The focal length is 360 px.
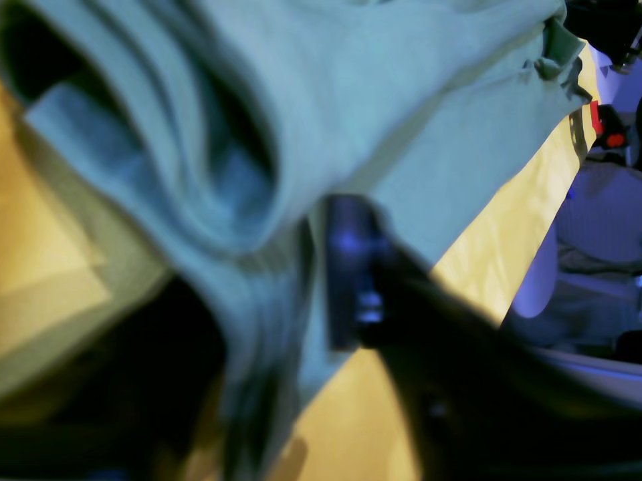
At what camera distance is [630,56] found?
1.430 feet

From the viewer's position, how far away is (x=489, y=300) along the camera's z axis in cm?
27.0

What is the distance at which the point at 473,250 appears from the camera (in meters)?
0.249

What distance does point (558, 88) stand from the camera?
0.383m

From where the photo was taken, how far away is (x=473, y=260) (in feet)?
0.817

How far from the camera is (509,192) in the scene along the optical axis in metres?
0.308

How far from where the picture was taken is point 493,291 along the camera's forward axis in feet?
0.904

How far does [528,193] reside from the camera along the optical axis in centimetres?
34.9

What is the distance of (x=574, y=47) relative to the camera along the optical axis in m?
0.350
